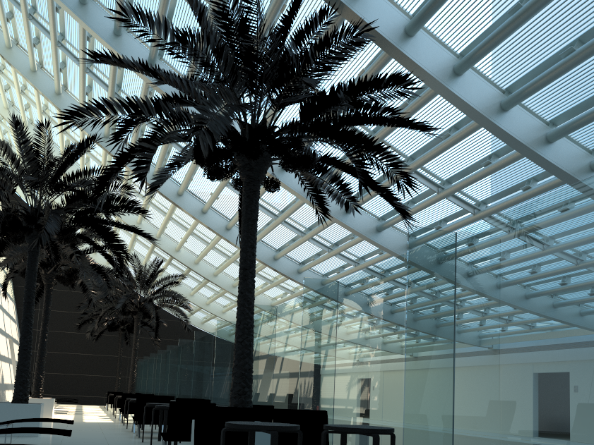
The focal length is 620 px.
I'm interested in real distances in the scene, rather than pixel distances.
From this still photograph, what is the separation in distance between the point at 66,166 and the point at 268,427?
10.2 m

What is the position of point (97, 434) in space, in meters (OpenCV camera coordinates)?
(-4.42, 4.65, 13.01)

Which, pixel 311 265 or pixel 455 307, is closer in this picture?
pixel 455 307

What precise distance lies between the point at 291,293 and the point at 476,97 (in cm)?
1549

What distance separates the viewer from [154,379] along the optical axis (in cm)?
2620

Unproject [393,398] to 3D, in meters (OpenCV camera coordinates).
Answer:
(1.05, 1.91, 6.52)

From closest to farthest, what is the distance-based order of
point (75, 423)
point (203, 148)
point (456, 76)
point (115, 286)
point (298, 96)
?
point (203, 148) → point (298, 96) → point (456, 76) → point (75, 423) → point (115, 286)

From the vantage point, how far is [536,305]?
4669mm

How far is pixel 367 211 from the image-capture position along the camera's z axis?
15975 mm

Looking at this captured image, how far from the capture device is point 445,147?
1164cm

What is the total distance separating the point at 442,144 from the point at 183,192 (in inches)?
423

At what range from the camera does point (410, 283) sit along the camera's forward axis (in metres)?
5.60

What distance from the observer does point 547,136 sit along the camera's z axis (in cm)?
1028

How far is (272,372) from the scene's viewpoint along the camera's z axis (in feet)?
35.2

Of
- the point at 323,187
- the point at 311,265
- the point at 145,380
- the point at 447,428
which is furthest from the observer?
the point at 145,380

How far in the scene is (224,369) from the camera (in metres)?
13.3

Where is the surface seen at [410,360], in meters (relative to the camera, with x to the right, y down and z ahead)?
(1.02, 1.23, 5.41)

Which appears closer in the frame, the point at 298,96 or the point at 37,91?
the point at 298,96

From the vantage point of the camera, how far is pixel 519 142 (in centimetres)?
1014

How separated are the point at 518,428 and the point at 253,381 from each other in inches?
260

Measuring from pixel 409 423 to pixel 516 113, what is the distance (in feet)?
21.5

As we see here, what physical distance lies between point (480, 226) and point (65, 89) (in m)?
17.8

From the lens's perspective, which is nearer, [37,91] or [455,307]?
[455,307]
